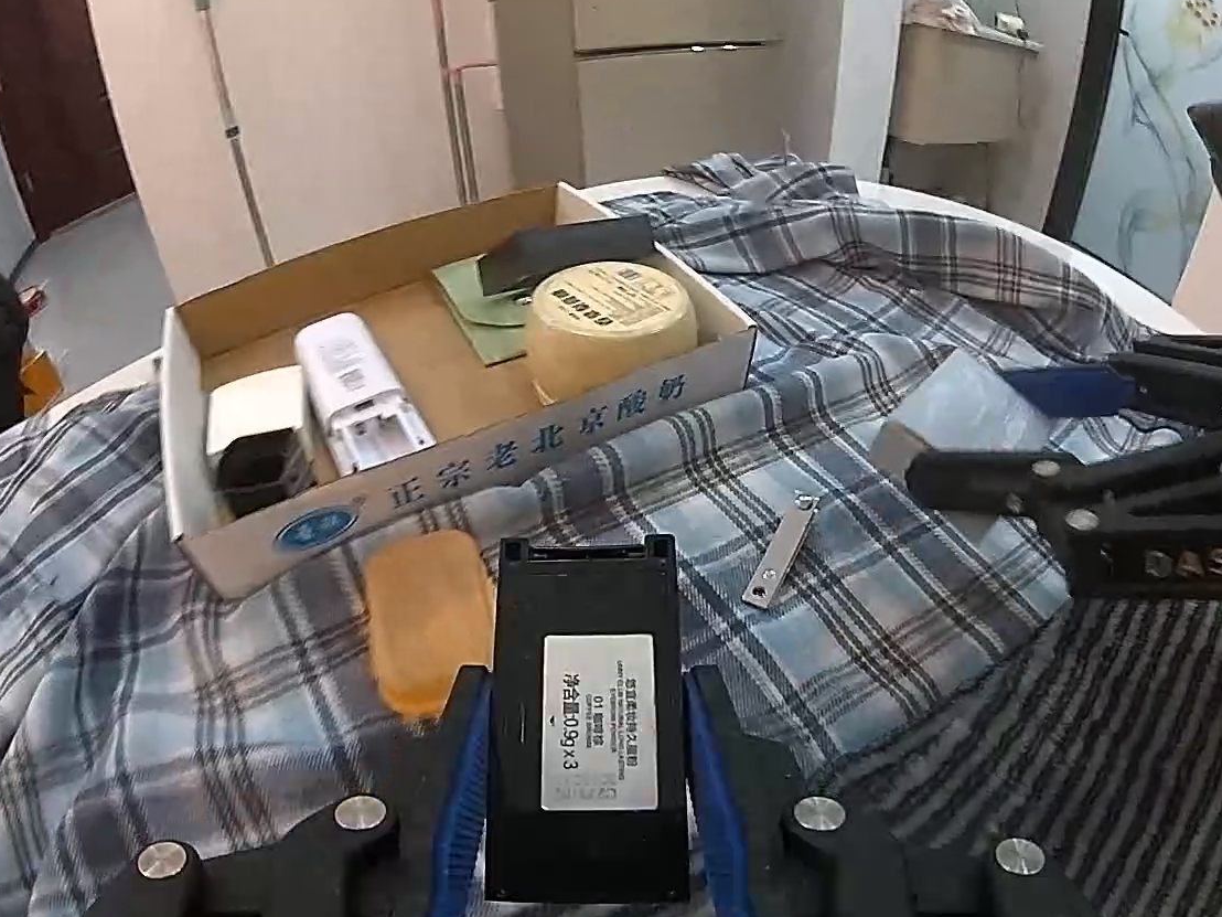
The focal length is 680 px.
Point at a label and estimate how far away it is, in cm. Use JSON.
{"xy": [598, 682], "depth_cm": 11.4}
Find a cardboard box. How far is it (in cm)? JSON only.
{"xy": [272, 537], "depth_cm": 21.5}
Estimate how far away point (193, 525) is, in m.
0.211
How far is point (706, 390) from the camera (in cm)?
27.8
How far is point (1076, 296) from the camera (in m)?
0.307
